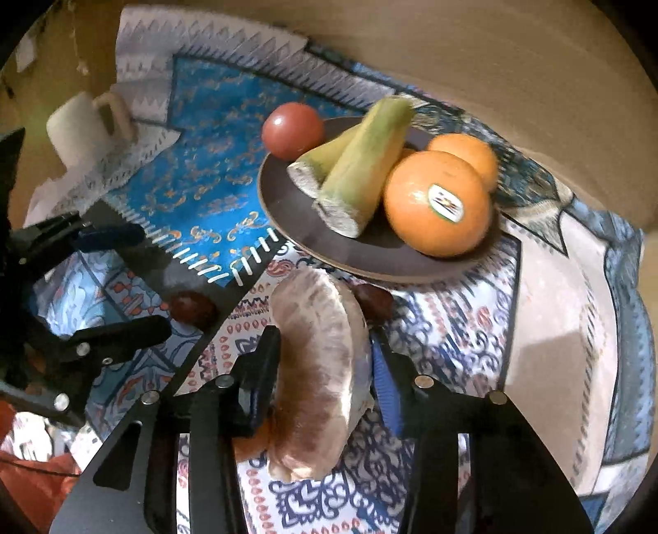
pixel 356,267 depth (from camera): 139 millimeters
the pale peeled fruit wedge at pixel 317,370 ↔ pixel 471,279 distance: 121 millimeters
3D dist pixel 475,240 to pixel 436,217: 31 millimeters
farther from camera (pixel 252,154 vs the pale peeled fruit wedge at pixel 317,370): pixel 252,154
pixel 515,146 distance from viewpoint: 203 millimeters
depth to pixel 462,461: 90 millimeters
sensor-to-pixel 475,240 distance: 124 millimeters
